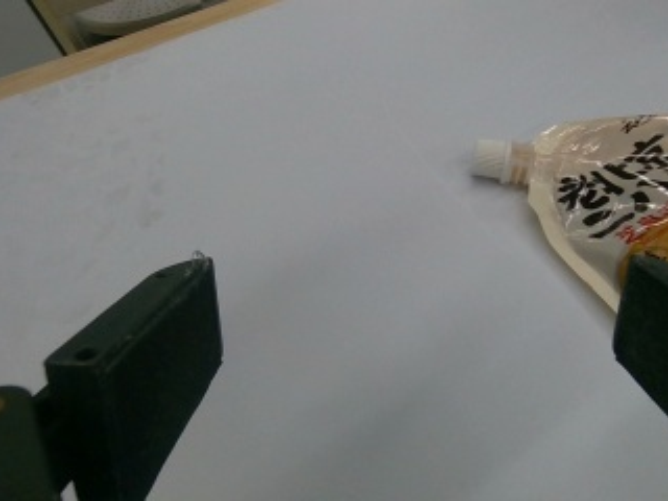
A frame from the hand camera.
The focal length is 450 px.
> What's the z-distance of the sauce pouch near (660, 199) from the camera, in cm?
17.3 cm
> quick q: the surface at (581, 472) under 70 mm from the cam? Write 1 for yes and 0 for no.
0
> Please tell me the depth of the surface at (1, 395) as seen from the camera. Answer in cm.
6.5 cm
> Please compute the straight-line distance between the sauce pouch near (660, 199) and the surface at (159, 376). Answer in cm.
19.3 cm
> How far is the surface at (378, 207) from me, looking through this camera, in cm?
21.6 cm
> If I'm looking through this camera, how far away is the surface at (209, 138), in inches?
10.7 in
